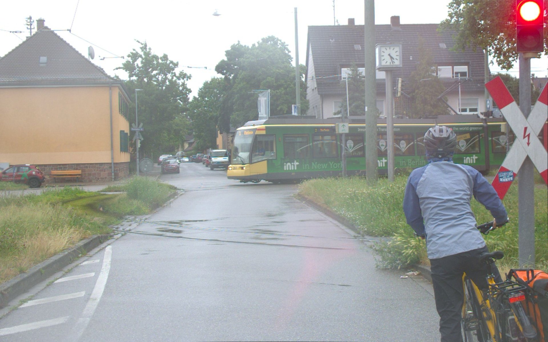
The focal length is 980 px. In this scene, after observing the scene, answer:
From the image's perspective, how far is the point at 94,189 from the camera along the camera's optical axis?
125 ft

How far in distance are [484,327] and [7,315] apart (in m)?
4.75

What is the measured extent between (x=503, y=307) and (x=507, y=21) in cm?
3252

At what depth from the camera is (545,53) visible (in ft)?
138

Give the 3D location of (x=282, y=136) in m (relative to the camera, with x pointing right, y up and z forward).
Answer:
(0.53, 1.57, 48.98)

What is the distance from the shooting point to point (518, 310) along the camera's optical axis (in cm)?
522

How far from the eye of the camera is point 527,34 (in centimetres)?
3780

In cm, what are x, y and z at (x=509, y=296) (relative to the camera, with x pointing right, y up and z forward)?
(140, -76, 578)

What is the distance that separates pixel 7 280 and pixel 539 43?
31.3 m

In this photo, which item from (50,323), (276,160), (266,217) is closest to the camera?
(50,323)

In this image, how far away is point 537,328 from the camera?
5394 millimetres

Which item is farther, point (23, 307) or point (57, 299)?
point (57, 299)

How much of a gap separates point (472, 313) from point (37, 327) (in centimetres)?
406

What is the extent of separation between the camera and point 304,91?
229ft

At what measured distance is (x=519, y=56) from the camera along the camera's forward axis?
39389mm

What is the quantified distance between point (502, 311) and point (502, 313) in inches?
4.1

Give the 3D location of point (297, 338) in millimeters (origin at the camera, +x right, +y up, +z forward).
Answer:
(212, -1399, 8064)

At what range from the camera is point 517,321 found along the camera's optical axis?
5.72 meters

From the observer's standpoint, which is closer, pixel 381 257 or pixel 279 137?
pixel 381 257

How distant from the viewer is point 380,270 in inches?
471

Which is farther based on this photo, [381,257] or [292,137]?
[292,137]

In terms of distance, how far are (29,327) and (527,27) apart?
31970mm

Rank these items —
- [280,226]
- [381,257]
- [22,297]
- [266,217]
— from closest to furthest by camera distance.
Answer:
[22,297], [381,257], [280,226], [266,217]
